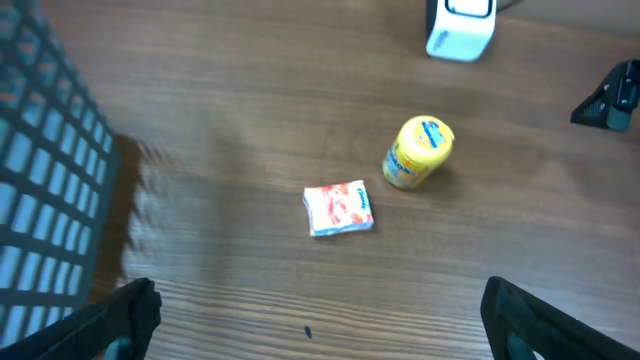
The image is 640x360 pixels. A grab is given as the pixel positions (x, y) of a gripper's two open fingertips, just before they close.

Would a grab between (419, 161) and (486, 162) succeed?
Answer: No

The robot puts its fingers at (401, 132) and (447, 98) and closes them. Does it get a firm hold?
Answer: No

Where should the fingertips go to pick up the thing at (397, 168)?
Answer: [[391, 129], [446, 170]]

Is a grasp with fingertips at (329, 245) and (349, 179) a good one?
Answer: Yes

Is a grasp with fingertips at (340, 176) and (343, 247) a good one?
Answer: Yes

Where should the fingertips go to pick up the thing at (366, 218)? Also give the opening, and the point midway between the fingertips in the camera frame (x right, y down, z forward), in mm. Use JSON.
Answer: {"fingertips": [[328, 183], [342, 242]], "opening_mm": 75, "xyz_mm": [18, 37, 388]}

